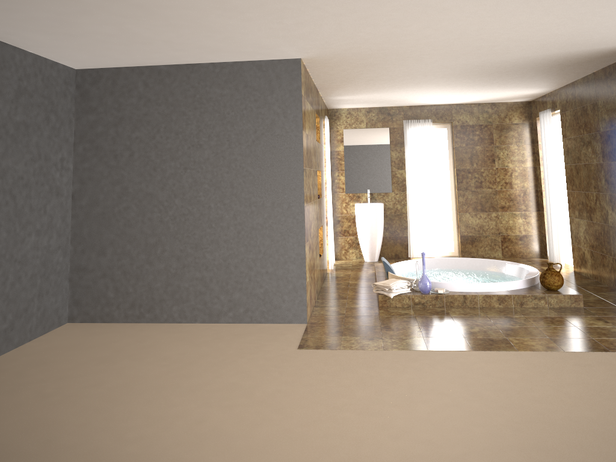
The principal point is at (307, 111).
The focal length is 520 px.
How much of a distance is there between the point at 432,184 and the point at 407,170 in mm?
460

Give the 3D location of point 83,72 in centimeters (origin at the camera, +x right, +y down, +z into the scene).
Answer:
(-230, -40, 533)

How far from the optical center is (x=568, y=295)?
16.9 ft

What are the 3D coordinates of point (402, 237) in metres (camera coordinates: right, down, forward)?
(1.54, 2.06, 8.48)

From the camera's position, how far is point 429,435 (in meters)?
2.67

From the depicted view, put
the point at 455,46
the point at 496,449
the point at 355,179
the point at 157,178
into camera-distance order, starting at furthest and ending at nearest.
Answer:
the point at 355,179, the point at 157,178, the point at 455,46, the point at 496,449

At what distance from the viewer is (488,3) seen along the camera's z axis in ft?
11.9

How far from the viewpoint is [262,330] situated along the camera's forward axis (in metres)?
4.61

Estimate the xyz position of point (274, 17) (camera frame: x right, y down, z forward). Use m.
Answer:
(-0.25, -0.69, 3.81)

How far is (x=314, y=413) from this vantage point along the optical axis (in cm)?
296

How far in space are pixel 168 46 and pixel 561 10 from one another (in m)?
3.17

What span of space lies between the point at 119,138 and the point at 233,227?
1462 millimetres

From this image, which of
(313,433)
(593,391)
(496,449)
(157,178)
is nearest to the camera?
(496,449)

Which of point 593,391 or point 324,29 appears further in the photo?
point 324,29

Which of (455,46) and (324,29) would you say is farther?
(455,46)

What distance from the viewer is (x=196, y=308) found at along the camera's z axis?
16.1 feet

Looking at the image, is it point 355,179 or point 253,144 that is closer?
point 253,144

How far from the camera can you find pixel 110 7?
3.50 metres

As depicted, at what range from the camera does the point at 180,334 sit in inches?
179

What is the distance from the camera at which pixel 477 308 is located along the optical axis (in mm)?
5186

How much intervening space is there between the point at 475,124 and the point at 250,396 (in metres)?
6.39

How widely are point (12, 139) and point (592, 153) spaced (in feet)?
20.5

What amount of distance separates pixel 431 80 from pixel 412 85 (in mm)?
394
